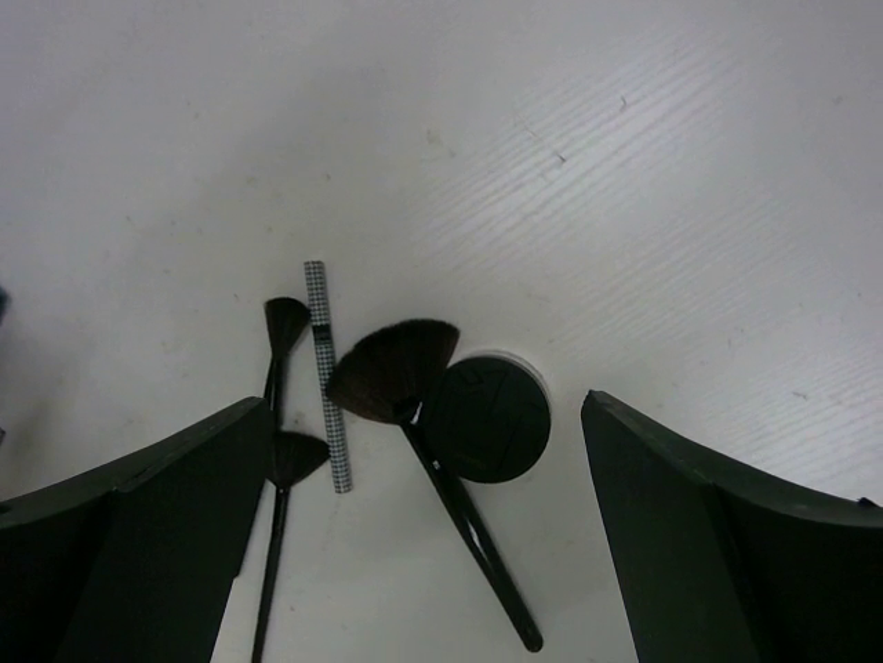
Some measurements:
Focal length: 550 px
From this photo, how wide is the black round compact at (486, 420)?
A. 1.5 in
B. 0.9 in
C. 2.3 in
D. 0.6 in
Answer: C. 2.3 in
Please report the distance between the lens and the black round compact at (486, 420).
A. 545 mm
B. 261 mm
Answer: B. 261 mm
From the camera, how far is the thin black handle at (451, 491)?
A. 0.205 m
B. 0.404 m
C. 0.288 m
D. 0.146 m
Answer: C. 0.288 m
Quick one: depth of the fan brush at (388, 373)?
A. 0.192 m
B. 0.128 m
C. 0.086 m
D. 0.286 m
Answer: D. 0.286 m
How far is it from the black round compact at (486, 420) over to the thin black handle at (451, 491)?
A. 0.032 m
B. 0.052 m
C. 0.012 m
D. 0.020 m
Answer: B. 0.052 m
